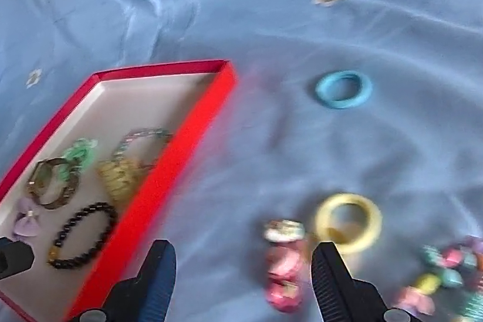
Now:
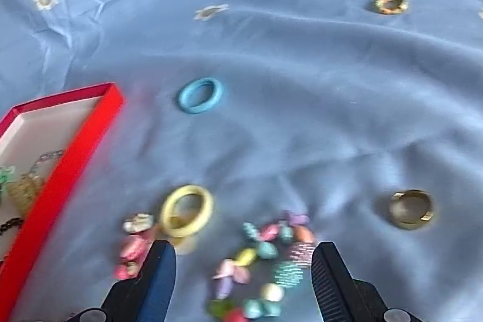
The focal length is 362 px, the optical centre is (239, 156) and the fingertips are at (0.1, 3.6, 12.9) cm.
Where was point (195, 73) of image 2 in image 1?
[333, 63]
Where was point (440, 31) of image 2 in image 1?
out of view
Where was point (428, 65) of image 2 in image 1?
out of view
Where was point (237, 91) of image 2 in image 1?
[387, 92]
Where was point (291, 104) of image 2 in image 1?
[454, 115]
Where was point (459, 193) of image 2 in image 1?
out of view
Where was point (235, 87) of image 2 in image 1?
[384, 86]
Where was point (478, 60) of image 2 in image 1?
out of view
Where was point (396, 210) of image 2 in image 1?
out of view
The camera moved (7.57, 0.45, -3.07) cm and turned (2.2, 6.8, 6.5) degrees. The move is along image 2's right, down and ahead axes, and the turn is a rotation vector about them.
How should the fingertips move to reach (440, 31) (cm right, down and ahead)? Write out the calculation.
In image 1: out of view, so can't triangulate
Depth by eye ≈ 24.9 cm
Right of the camera ≈ 16.3 cm
Down from the camera ≈ -10.1 cm
Offset = (right, down, depth) − fingertips = (16.3, -10.1, 24.9) − (0.1, 3.6, 12.9) = (16.2, -13.7, 12.0) cm
Would the fingertips close on that exact spot? no
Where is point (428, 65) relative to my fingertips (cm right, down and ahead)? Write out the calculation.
In image 1: out of view, so can't triangulate
Depth by eye ≈ 21.8 cm
Right of the camera ≈ 12.9 cm
Down from the camera ≈ -6.2 cm
Offset = (right, down, depth) − fingertips = (12.9, -6.2, 21.8) − (0.1, 3.6, 12.9) = (12.8, -9.8, 8.9) cm
Would the fingertips close on that exact spot? no
